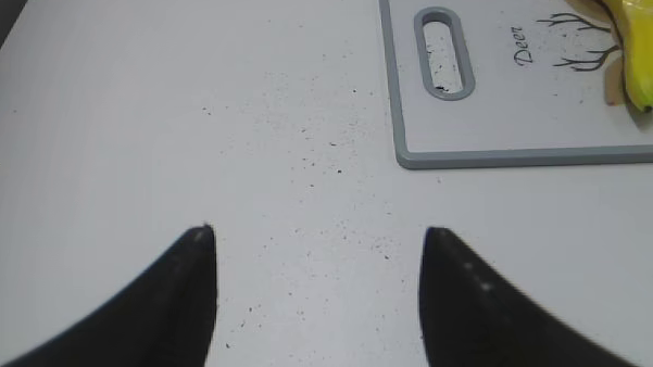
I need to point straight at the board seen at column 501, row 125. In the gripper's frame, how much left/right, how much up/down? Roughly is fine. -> It's 14 centimeters to the right and 7 centimeters down in the gripper's frame.
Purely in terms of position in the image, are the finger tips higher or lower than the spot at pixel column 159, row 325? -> In the image, the finger tips appear higher than the spot at pixel column 159, row 325.
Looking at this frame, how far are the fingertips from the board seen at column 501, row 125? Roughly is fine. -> The board seen at column 501, row 125 is 31 centimeters away.
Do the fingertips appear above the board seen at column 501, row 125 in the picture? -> No.
